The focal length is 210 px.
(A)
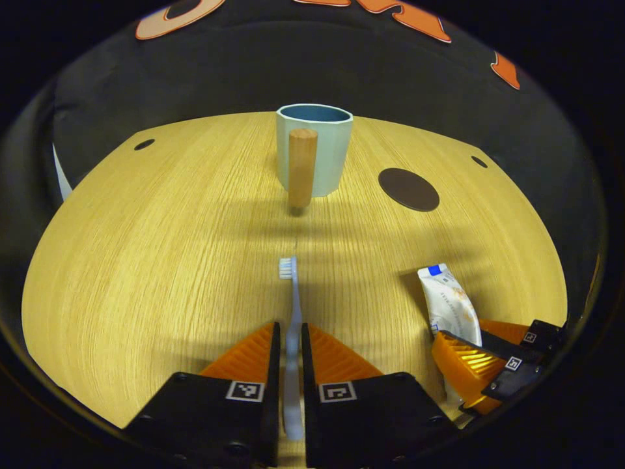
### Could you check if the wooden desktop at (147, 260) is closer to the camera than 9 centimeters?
No.

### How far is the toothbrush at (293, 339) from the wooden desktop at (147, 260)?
About 16.4 centimeters.

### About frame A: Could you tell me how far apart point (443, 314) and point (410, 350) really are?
About 4.2 centimeters.

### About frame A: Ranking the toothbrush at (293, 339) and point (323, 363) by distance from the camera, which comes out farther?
The toothbrush at (293, 339).

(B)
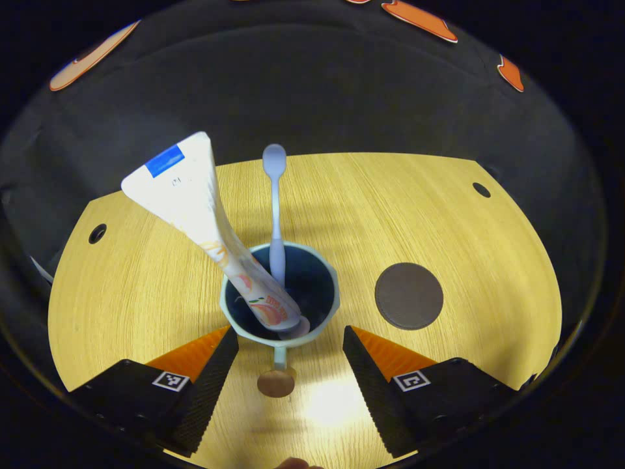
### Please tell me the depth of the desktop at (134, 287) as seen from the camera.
About 22.0 centimeters.

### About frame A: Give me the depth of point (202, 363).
About 11.3 centimeters.

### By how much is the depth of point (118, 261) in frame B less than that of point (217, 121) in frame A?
12.1 centimeters.

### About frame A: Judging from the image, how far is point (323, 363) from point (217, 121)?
About 50.8 centimeters.

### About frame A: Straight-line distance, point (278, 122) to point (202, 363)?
About 25.2 centimeters.

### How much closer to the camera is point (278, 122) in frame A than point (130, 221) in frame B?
13.1 centimeters.

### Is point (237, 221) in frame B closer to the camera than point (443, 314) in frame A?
No.

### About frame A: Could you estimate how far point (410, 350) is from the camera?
About 13.3 centimeters.

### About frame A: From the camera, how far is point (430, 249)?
About 19.9 centimeters.

